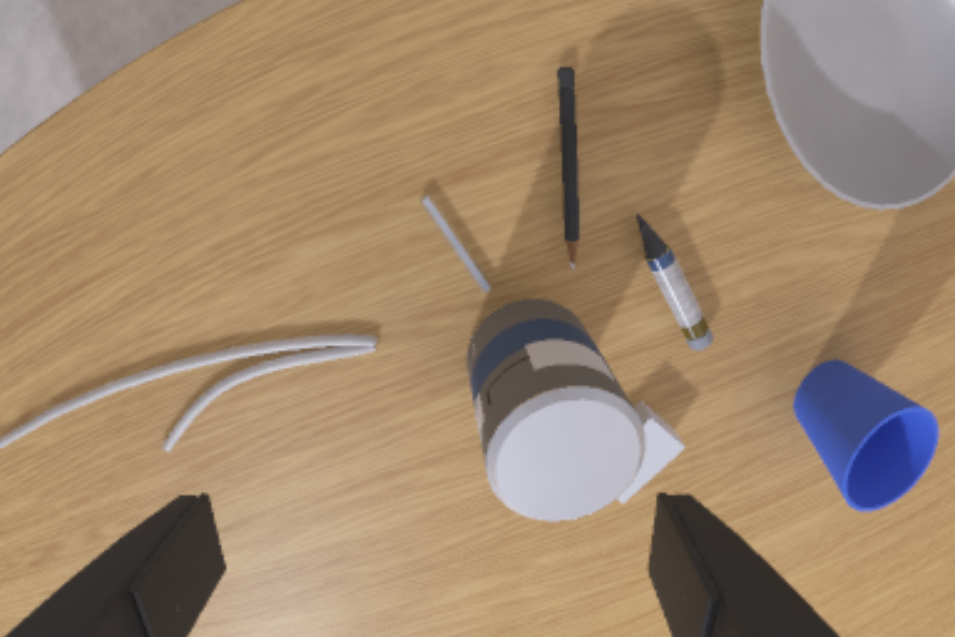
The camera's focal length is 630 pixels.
Q1. Which is more near to the fingers, the cup at (849, 416) or the can at (550, 414)?
A1. can

Q2. Which is more near to the fingers, the driver bit at (456, 242) or the bowl at (876, 53)?
A2. driver bit

Q3. Which is more near to the fingers, point (754, 190) or point (533, 399)?
A3. point (533, 399)

Q4. What left-right shift would put the TCP in line with the marker at (675, 287)? I need it in inches. Number only. Use signs: + is left.
A4. -4.6

Q5. Tell me the distance from the viewpoint to the pencil at (570, 160). I need it in inches. Number only.
A5. 12.1

Q6. Looking at the image, how far left or right of the fingertips is the pencil at (570, 160)? I need it in inches. Number only. Count left as positive.
A6. -2.1

